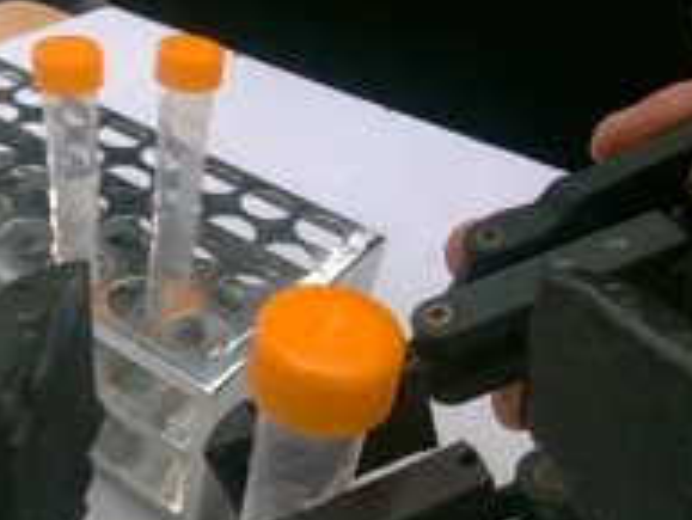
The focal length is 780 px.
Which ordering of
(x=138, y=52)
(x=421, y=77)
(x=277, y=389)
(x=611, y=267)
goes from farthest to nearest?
(x=421, y=77)
(x=138, y=52)
(x=611, y=267)
(x=277, y=389)

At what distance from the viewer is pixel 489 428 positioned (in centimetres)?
31.1

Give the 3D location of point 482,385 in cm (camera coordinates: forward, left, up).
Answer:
(14.2, -2.4, -2.2)

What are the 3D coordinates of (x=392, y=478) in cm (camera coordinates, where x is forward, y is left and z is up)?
(11.6, -0.7, -3.2)

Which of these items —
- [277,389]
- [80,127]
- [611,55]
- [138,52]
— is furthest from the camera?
[611,55]

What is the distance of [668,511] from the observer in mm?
75

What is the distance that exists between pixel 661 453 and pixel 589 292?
20 millimetres

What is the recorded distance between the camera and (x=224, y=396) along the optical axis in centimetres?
20.7

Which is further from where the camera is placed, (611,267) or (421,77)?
(421,77)

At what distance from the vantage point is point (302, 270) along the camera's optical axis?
250 millimetres

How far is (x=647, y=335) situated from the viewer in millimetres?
80

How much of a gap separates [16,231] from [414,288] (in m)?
0.195

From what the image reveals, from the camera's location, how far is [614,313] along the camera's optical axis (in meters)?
0.085

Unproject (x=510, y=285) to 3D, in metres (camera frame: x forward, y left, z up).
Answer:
(0.140, -0.028, -0.005)

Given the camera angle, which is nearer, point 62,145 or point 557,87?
point 62,145

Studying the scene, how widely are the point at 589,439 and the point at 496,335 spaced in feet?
0.160

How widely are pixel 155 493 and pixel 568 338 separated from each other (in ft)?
0.602

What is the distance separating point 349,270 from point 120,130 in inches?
4.56

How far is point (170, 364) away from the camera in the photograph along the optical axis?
20.6 centimetres

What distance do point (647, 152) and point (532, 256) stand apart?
0.092ft

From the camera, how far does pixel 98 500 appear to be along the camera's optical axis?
0.249 m

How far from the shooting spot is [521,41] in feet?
3.515

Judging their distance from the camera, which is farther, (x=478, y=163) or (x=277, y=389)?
(x=478, y=163)
